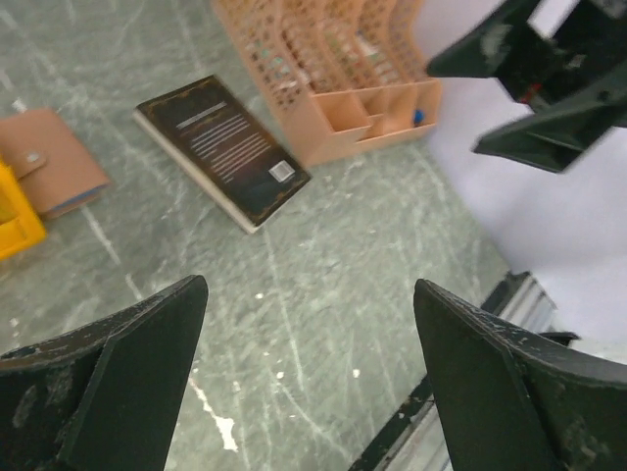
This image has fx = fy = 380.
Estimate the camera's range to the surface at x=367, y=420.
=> around 474 mm
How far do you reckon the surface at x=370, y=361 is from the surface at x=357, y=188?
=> around 269 mm
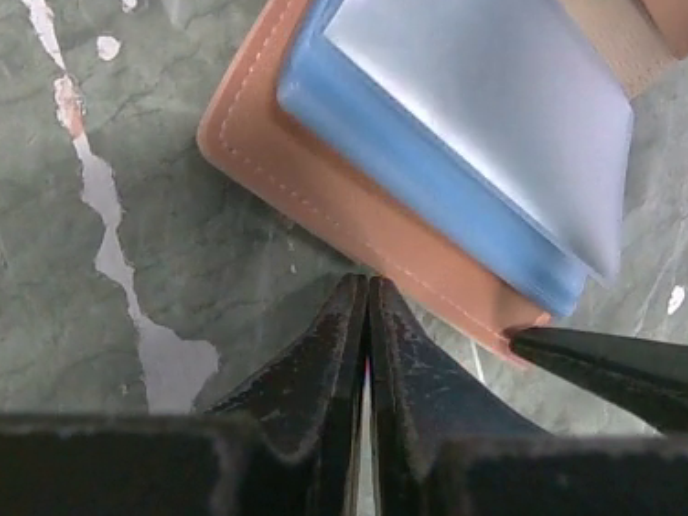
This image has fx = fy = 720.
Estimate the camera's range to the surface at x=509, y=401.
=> around 208 mm
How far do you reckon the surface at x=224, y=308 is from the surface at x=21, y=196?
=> around 45 mm
